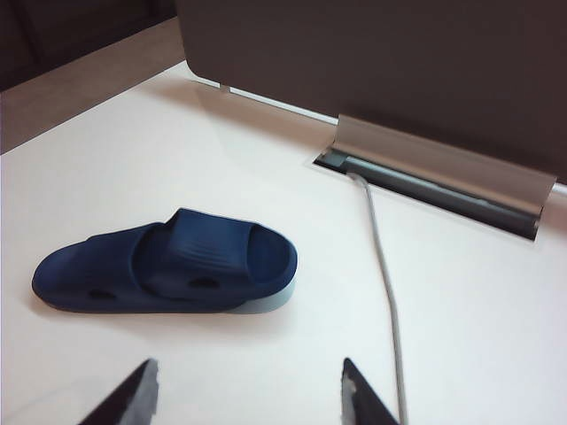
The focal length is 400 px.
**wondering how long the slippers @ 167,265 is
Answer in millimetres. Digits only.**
336

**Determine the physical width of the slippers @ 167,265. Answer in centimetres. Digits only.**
11.5

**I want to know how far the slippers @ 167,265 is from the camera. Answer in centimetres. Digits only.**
44.7

